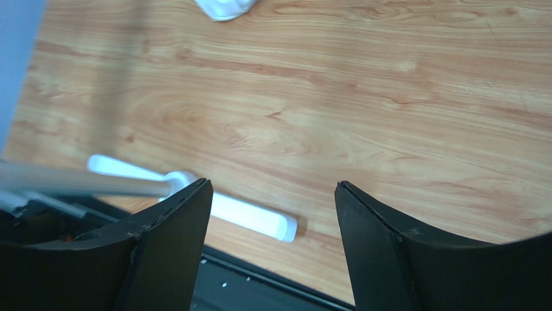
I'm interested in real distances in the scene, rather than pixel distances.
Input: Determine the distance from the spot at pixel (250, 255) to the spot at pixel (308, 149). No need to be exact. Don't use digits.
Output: one hundred sixty-three millimetres
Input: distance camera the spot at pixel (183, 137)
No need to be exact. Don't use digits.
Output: four hundred thirty-seven millimetres
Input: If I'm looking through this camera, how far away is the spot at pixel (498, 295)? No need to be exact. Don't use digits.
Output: forty-five millimetres
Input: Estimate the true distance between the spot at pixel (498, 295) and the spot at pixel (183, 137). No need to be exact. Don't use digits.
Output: four hundred thirty-three millimetres
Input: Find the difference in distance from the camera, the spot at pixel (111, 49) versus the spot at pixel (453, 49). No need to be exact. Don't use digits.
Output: one hundred ninety-six millimetres
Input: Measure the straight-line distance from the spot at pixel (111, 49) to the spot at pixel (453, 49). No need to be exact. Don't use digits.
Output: five hundred fifty-four millimetres
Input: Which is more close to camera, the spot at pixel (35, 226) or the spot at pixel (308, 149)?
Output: the spot at pixel (308, 149)
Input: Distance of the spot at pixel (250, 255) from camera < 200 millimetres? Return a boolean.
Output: false
